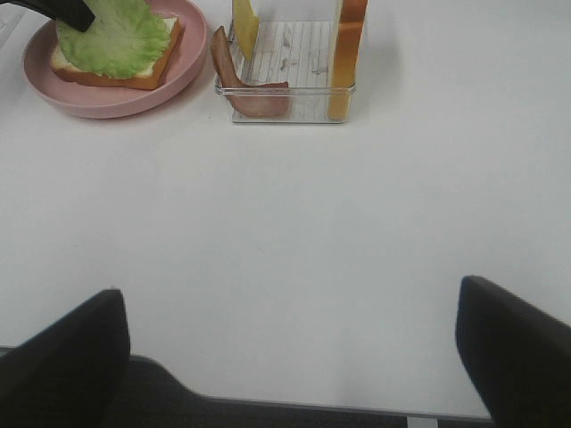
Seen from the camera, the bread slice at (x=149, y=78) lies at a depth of 47cm.
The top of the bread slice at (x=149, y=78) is 3cm above the work surface.
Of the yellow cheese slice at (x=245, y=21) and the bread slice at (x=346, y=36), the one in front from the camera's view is the bread slice.
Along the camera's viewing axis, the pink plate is 50cm out.
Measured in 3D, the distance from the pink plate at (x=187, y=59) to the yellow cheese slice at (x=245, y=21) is 8cm.
